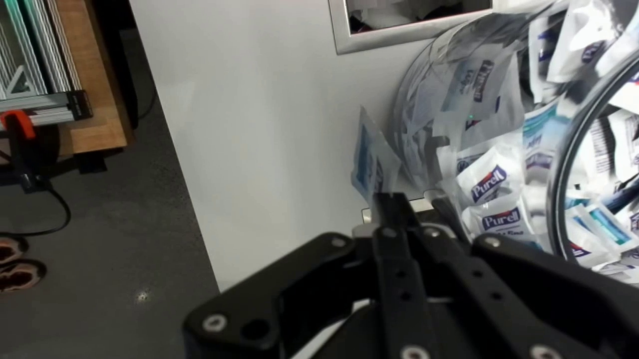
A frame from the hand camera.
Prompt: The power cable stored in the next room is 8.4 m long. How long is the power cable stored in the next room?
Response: The power cable in the next room is 8.4 m long.

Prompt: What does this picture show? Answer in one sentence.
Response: A black gripper reaches over a pale surface beside a clear round container full of small packets, with a dark floor visible to the left.

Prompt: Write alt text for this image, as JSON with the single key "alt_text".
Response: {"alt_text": "A black gripper near a small packet on a light surface, next to a clear container filled with Purell packets"}

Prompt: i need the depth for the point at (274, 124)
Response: About 0.415 metres

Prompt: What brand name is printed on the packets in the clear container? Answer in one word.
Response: Purell

